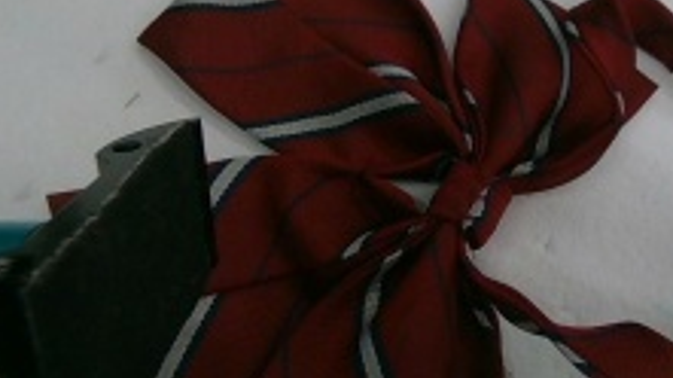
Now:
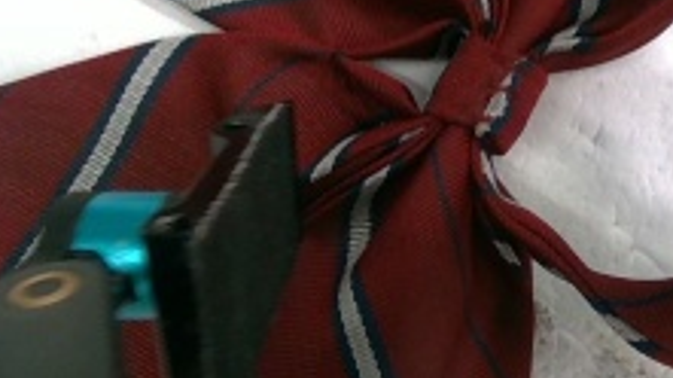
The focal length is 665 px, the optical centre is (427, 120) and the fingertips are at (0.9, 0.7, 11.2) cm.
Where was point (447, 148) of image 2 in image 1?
[442, 238]
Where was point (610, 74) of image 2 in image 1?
[556, 198]
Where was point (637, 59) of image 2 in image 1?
[574, 188]
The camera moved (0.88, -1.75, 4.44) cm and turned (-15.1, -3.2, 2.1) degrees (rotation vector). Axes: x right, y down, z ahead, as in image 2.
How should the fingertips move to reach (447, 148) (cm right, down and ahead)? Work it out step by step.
In image 1: (442, 238)
Lens distortion: small
Without the rotation = (442, 238) rotated by (15.1, 3.2, -2.1) degrees = (480, 60)
Shift in y = 60 - 148 = -88 px
Pixels from centre = 60 - 120 = -60 px
Depth = (focal length · move down - pixels from centre · move ahead) / shift = (665 · (-1.75) - (-60) · 4.44) / (-88) = (-1163.75 - (-266.4)) / (-88) = -897.35 / (-88) = 10.2 cm
Right of the camera = (x - centre x) · depth / focal length = (447 - 427) · 10.2 / 665 = 0.3 cm
Down from the camera = (y - centre y) · depth / focal length = (148 - 120) · 10.2 / 665 = 0.4 cm
From the fingertips = (right, down, depth) - fingertips = (0.3, 0.4, 10.2) - (0.9, 0.7, 11.2) = (-0.6, -0.3, -1.0) cm
Between the fingers? yes
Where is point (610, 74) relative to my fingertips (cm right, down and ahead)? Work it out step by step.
In image 1: (556, 198)
Lens distortion: small
Without the rotation = (556, 198) rotated by (15.1, 3.2, -2.1) degrees = (596, 16)
Shift in y = 16 - 74 = -58 px
Pixels from centre = 16 - 120 = -104 px
Depth = (focal length · move down - pixels from centre · move ahead) / shift = (665 · (-1.75) - (-104) · 4.44) / (-58) = (-1163.75 - (-461.76)) / (-58) = -701.99 / (-58) = 12.1 cm
Right of the camera = (x - centre x) · depth / focal length = (610 - 427) · 12.1 / 665 = 3.3 cm
Down from the camera = (y - centre y) · depth / focal length = (74 - 120) · 12.1 / 665 = -0.8 cm
From the fingertips = (right, down, depth) - fingertips = (3.3, -0.8, 12.1) - (0.9, 0.7, 11.2) = (2.4, -1.5, 0.9) cm
Between the fingers? maybe
